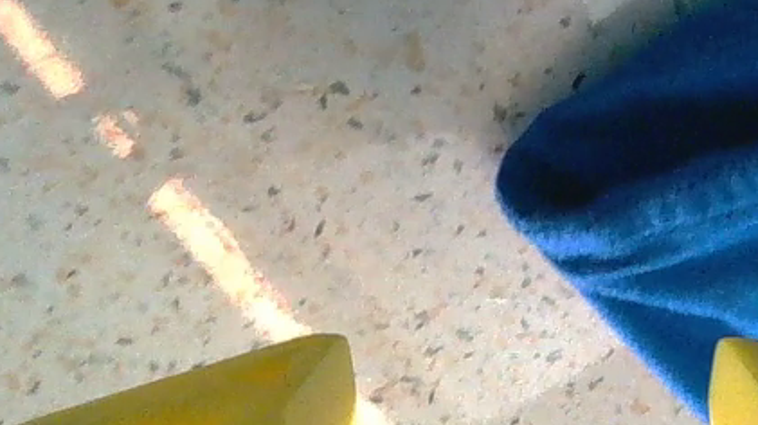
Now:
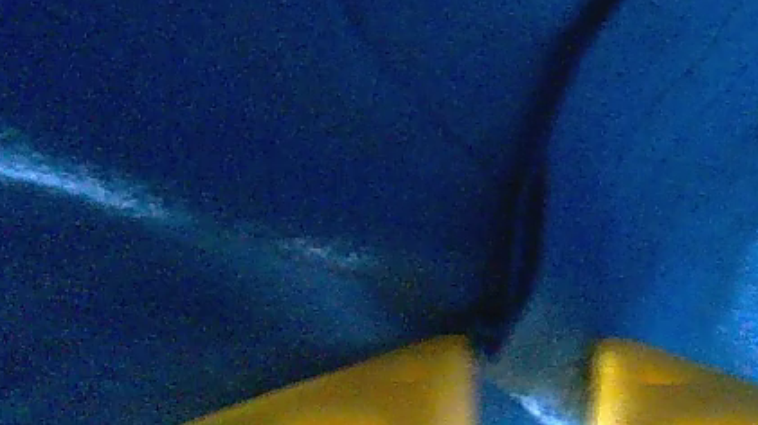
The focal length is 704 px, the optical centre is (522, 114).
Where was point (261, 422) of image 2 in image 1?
on the gripper
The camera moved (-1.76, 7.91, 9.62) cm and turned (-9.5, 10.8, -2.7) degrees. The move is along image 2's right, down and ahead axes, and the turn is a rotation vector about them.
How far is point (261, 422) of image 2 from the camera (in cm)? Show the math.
Match in image 1: it moves with the camera, so can't triangulate
Estimated depth: about 6.7 cm
